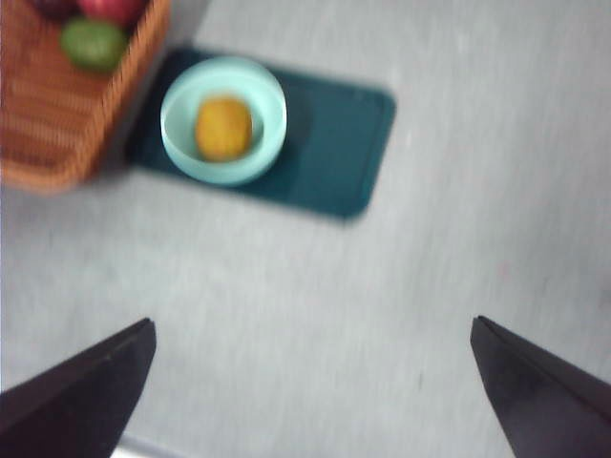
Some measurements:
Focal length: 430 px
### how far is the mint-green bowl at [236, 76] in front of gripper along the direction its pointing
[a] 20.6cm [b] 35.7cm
b

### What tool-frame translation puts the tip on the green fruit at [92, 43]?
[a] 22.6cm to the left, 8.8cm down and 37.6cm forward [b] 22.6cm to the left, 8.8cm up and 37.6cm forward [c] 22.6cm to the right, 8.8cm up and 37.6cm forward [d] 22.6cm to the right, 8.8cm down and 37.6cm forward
b

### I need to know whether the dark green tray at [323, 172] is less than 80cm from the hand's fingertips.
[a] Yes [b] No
a

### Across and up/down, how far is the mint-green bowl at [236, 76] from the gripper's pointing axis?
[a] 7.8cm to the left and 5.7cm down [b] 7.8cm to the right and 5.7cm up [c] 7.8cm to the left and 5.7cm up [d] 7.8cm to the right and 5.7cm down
c

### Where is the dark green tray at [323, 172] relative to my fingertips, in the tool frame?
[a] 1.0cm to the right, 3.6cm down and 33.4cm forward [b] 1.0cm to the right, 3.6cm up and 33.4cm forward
a

